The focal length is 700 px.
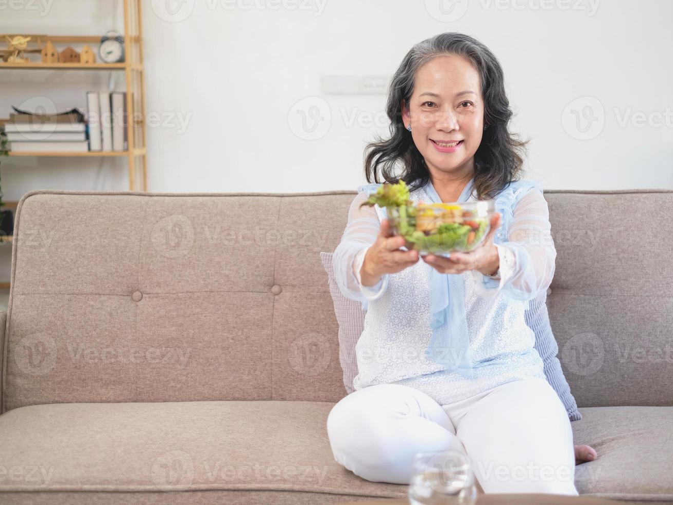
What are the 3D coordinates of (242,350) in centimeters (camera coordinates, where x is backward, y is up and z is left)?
(-169, -23, 23)

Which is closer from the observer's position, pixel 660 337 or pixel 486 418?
pixel 486 418

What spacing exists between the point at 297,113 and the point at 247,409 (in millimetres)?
2304

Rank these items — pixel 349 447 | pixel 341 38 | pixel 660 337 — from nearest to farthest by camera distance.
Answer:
pixel 349 447, pixel 660 337, pixel 341 38

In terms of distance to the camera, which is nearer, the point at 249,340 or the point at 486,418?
the point at 486,418

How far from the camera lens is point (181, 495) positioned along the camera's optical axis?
4.20 ft

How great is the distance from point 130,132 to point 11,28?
881 millimetres

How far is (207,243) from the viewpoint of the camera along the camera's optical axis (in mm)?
1750

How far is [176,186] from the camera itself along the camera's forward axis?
3708 mm

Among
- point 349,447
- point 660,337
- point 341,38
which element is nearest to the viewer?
point 349,447

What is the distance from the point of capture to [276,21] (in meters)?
3.55

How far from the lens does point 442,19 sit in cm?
353

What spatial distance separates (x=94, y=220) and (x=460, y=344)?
38.3 inches

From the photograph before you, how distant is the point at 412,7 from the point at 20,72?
6.71ft

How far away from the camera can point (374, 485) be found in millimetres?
1269

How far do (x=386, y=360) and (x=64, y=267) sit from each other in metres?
0.84

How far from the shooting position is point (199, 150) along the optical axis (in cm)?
367

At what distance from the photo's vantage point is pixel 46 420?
1524 mm

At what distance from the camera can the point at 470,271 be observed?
1456 millimetres

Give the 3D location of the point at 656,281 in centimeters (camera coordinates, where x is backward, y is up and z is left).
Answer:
(-165, -7, -76)

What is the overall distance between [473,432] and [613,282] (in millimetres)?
635

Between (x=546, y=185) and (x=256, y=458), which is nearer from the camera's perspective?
(x=256, y=458)

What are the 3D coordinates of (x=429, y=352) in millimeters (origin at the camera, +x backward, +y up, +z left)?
(-1414, -202, -187)
